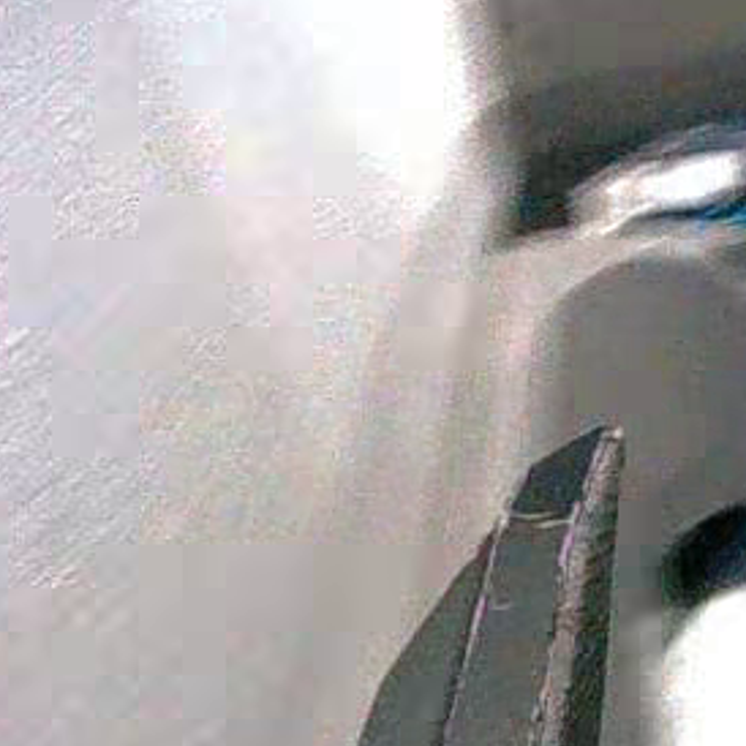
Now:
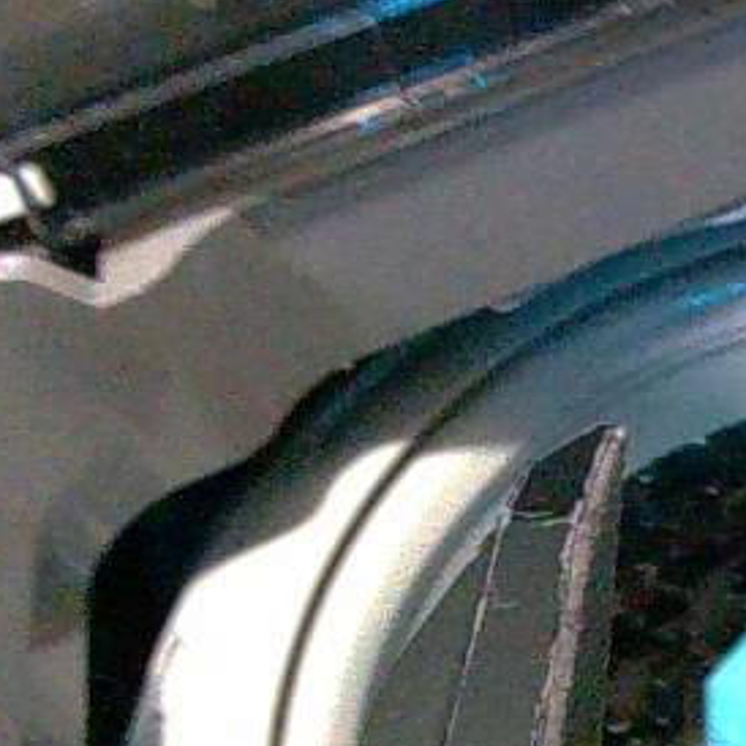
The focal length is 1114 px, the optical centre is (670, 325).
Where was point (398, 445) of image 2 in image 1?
out of view
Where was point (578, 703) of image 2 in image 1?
on the gripper
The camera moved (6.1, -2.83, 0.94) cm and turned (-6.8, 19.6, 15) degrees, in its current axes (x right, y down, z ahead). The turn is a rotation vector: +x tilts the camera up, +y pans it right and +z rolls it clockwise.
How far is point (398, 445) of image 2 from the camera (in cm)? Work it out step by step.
Match in image 1: out of view, so can't triangulate
Depth by eye ≈ 40.3 cm
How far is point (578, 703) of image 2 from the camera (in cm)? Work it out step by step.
Match in image 1: it moves with the camera, so can't triangulate
Depth by eye ≈ 7.8 cm
